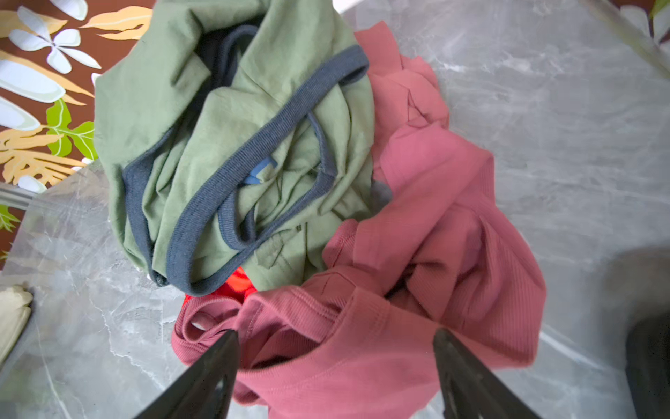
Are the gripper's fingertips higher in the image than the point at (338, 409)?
Yes.
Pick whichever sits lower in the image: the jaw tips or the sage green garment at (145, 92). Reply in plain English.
The jaw tips are lower in the image.
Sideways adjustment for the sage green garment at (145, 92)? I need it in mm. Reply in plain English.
Roughly 118 millimeters to the left.
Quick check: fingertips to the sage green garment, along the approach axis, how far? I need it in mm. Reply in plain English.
104 millimeters from the fingertips.
